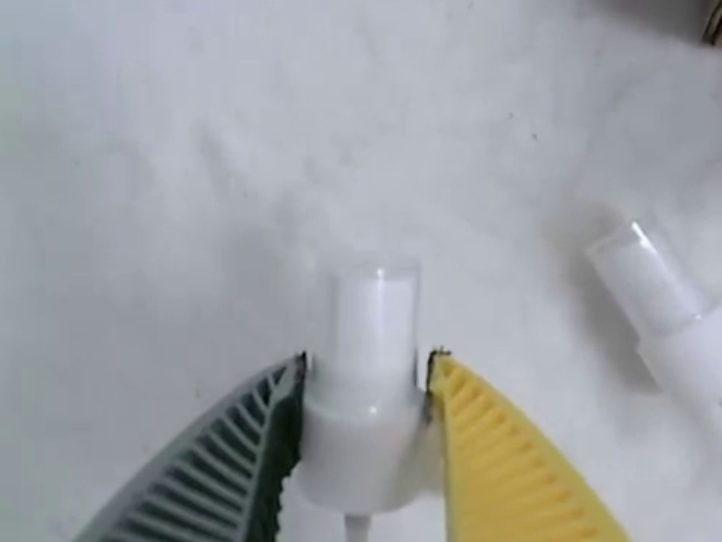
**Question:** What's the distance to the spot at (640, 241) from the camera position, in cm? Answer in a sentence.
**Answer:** Relative to the camera, the spot at (640, 241) sits at a depth of 14.9 centimetres.

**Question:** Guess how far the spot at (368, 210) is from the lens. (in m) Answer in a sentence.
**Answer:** From the viewpoint of this photo, the spot at (368, 210) is 0.178 metres away.

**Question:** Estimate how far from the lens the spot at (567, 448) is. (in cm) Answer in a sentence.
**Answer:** The camera sees the spot at (567, 448) at a depth of 16.0 centimetres.

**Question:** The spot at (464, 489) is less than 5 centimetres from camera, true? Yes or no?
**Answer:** No.

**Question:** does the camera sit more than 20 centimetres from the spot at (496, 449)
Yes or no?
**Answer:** No.

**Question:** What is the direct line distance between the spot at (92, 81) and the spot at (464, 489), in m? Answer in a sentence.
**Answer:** Taking depth into account, the spot at (92, 81) and the spot at (464, 489) are 0.168 metres apart.

